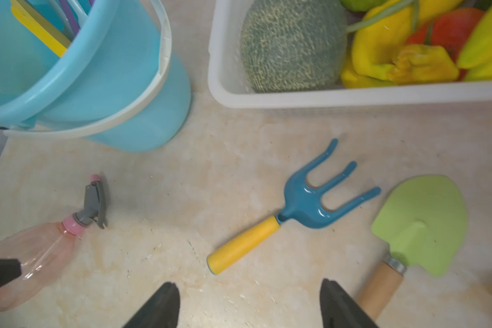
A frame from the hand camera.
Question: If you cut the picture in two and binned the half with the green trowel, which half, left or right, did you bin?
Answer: Right.

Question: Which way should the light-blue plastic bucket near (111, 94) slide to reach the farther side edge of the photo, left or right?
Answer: Right.

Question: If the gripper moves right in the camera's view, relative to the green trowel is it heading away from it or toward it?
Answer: Toward it.

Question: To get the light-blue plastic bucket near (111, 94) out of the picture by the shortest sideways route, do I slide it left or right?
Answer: Left.

